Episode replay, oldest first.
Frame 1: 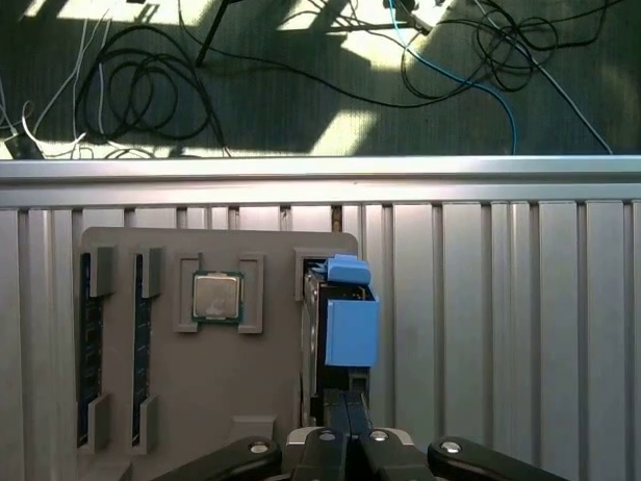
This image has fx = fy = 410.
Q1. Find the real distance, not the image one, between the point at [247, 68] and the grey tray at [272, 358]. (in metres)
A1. 1.041

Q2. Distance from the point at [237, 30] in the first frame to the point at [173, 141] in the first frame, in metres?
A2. 0.360

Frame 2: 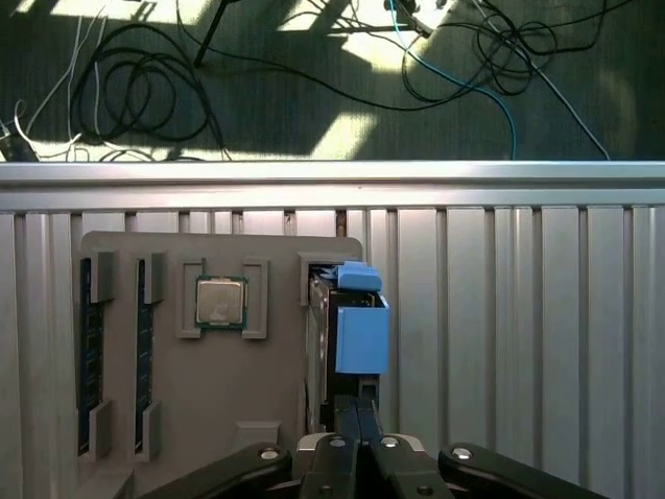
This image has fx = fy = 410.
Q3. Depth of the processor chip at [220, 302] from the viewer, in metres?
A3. 0.295

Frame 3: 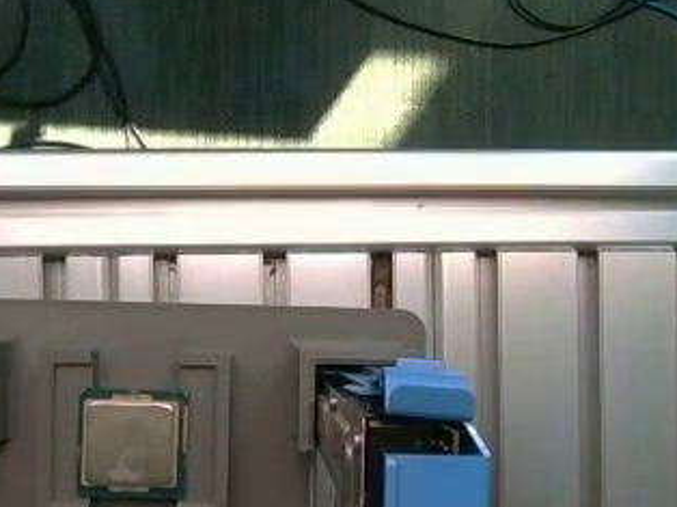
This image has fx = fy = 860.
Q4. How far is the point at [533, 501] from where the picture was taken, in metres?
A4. 0.317

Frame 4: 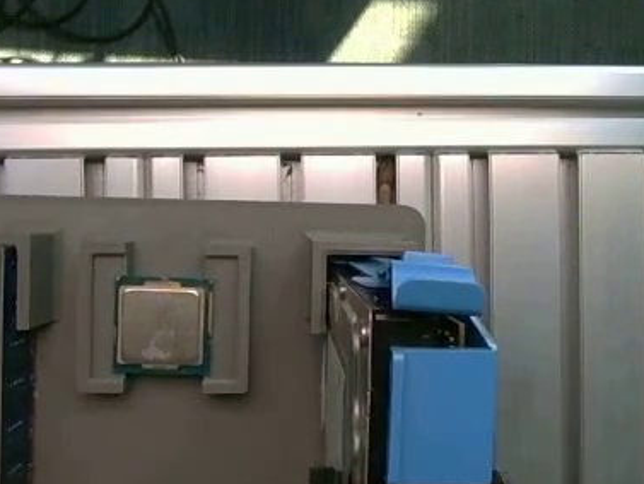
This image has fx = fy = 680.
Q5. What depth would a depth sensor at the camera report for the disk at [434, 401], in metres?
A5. 0.124

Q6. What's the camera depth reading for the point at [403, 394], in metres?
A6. 0.124

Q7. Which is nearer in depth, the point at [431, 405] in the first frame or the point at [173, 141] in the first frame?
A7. point at [431, 405] in the first frame

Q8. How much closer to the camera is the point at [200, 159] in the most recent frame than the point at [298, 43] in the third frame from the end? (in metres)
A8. 0.871

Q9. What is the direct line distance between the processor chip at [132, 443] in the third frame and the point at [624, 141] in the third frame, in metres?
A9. 1.047

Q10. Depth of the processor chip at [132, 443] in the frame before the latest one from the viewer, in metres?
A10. 0.290

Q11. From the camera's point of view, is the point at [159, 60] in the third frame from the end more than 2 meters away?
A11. no

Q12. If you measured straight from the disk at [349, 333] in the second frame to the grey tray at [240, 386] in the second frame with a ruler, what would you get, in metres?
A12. 0.179

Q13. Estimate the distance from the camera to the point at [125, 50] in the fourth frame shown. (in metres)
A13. 1.116

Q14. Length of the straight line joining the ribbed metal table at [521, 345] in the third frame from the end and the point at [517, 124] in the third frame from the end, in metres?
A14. 1.041

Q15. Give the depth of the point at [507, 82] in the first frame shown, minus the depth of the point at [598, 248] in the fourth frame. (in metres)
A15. 0.895

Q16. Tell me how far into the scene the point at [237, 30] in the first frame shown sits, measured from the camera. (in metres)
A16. 1.162

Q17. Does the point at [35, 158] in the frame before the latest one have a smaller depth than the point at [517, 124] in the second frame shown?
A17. yes

